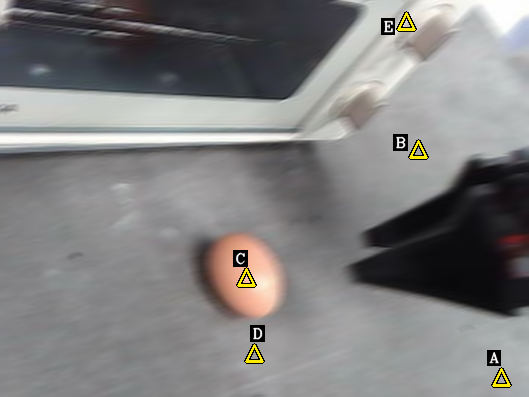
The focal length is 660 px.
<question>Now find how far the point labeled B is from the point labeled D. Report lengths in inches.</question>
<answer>14.5</answer>
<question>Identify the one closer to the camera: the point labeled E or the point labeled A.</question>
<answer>point labeled E</answer>
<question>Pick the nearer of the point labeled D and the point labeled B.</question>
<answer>point labeled D</answer>
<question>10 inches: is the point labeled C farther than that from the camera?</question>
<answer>Yep.</answer>
